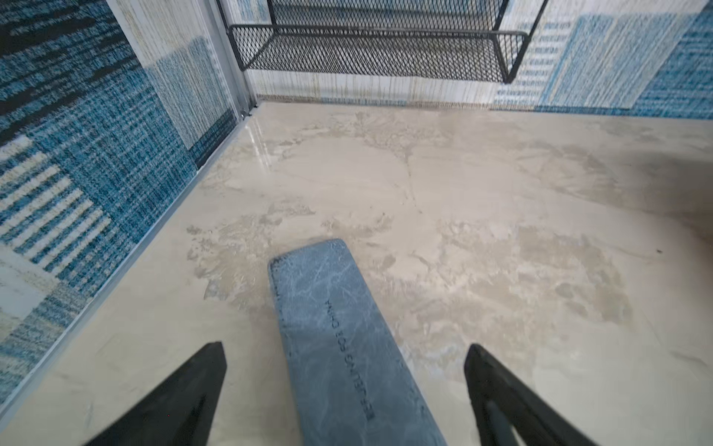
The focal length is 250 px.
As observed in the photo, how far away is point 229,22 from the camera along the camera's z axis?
39.1 cm

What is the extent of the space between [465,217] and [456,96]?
0.255m

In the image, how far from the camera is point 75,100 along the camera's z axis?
24.1cm

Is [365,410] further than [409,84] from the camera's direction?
No

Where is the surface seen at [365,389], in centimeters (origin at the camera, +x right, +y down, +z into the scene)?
(1.2, 8.9, 13.7)

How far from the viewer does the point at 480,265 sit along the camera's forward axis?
0.712 ft

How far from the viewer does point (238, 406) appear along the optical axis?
162 mm

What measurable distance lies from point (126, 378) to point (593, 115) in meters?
0.645

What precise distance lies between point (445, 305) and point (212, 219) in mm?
241

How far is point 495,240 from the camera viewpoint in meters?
0.232

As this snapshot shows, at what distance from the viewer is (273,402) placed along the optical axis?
163 mm

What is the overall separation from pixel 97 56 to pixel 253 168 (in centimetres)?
17.9

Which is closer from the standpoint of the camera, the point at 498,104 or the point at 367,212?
the point at 367,212

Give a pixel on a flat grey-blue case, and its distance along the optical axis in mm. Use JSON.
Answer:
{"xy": [339, 328], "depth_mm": 159}

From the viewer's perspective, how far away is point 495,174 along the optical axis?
290 millimetres

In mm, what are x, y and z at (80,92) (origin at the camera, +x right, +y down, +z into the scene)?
(-257, -113, 244)

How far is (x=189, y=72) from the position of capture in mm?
369

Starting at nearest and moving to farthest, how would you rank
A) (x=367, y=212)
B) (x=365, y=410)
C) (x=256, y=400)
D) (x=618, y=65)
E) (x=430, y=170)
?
(x=365, y=410), (x=256, y=400), (x=367, y=212), (x=430, y=170), (x=618, y=65)
